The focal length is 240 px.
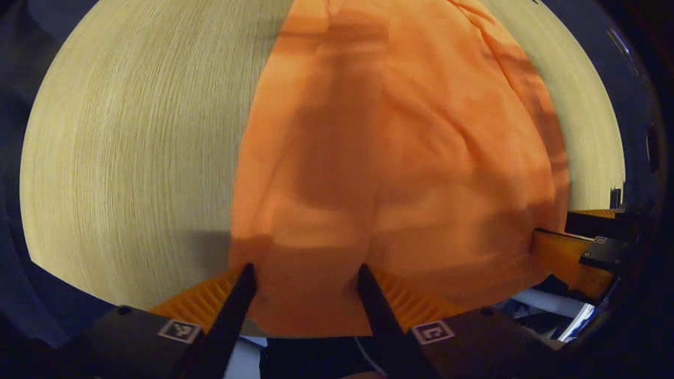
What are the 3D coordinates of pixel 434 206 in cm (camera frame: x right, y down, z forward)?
(6.6, 1.4, 15.1)

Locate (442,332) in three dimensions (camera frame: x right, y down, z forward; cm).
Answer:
(4.2, 6.1, 6.8)

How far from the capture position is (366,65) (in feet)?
0.482

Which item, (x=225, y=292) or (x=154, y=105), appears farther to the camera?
(x=154, y=105)

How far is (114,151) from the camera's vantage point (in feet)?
0.411

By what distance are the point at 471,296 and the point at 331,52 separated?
0.236 m

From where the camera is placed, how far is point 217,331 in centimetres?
6.8

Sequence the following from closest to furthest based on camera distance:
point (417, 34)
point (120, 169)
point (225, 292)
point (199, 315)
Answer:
point (199, 315) < point (225, 292) < point (120, 169) < point (417, 34)

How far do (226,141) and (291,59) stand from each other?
0.085 meters

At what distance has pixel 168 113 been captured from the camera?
0.133 meters

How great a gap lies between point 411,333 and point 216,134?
0.534ft

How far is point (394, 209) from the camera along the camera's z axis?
0.490ft

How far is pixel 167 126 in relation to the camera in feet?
0.434

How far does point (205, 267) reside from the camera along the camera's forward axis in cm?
13.3

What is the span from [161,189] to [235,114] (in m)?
0.079

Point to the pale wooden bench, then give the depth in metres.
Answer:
(142,122), 0.130 metres

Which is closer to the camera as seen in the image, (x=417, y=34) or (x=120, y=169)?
(x=120, y=169)

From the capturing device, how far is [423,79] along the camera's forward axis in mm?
157

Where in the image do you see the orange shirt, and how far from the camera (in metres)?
(395, 145), 0.151 metres
